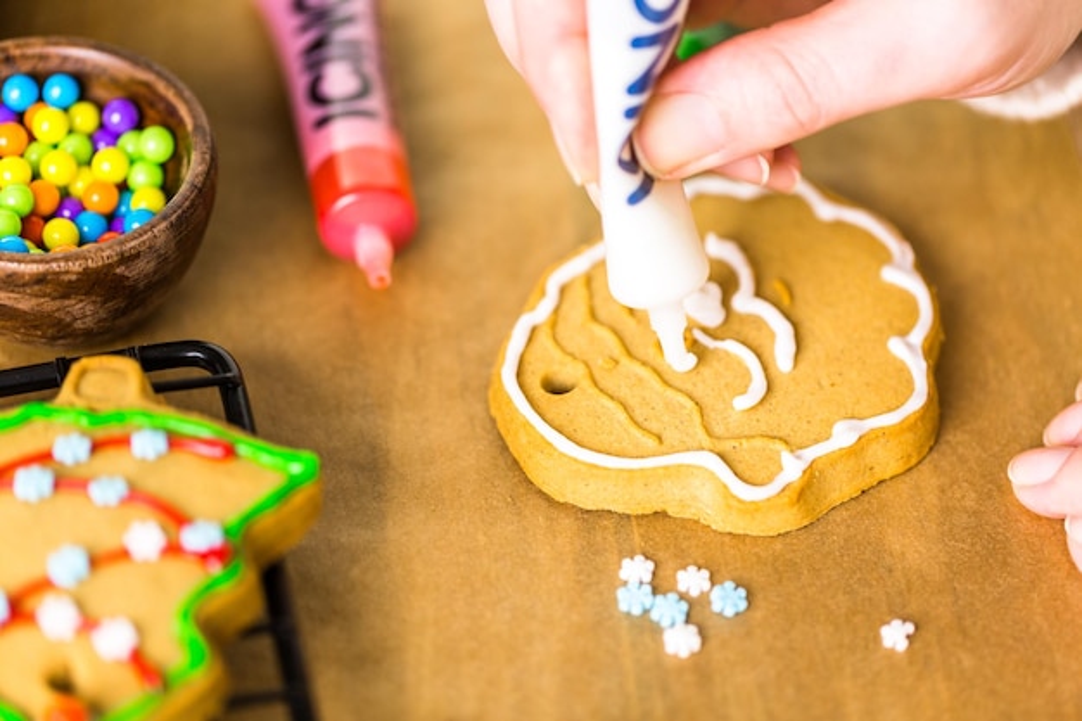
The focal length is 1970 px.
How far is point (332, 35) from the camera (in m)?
0.390
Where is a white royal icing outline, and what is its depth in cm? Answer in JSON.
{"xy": [707, 459], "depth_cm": 32.9}
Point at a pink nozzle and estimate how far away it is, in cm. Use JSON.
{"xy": [374, 255], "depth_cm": 36.4}
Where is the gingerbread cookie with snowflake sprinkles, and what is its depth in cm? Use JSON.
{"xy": [749, 381], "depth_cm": 34.1}
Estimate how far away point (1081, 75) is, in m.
0.371
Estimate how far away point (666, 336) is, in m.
0.339
